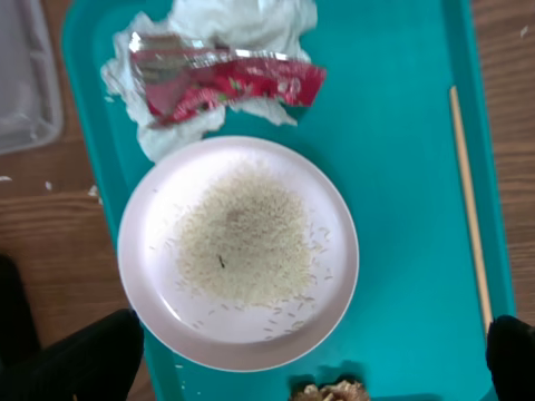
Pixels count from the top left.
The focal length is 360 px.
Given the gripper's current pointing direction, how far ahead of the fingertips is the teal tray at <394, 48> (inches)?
9.1 inches along the approach axis.
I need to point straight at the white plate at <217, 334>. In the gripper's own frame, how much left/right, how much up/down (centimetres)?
It's 8.2 centimetres to the left and 16.0 centimetres down in the gripper's frame.
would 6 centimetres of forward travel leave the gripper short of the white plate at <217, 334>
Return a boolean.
true
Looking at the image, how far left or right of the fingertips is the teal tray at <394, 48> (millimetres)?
That's 59 millimetres to the right.
